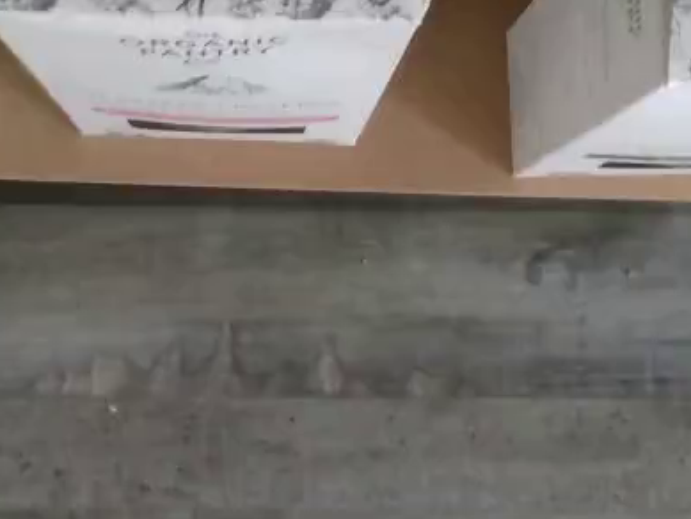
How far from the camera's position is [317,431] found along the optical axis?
0.526 metres

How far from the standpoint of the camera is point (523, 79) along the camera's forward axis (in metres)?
0.450

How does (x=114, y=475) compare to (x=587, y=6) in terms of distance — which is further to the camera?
(x=114, y=475)

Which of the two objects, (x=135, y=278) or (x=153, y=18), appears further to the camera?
(x=135, y=278)

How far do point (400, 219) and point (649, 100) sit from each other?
0.235m

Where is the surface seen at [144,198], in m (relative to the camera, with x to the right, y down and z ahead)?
(-0.100, -0.031, 0.531)

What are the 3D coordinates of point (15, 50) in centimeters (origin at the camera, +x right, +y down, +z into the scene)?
(-10.0, -6.3, 32.0)

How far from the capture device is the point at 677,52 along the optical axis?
293mm

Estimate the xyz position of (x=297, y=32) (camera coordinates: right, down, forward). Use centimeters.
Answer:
(-1.3, -6.3, 29.8)

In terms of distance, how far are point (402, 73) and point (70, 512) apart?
0.854 ft

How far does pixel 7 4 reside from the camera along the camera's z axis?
28.1cm

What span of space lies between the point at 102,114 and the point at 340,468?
217 mm

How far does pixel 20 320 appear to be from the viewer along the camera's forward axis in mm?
518

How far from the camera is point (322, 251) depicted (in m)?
0.537

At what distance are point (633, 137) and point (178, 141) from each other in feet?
0.628

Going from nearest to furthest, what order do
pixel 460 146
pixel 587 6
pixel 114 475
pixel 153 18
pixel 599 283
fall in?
pixel 153 18 → pixel 587 6 → pixel 460 146 → pixel 114 475 → pixel 599 283

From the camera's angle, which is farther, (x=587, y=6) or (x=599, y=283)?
(x=599, y=283)

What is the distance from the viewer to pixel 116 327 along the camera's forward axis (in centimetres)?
52.2

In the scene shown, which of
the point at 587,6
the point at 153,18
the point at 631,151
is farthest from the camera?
the point at 631,151

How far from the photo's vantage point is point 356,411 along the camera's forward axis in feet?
1.736

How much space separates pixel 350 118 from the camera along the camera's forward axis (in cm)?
41.1

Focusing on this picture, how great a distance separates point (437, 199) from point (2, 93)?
21.7cm

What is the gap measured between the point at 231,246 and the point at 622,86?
251mm
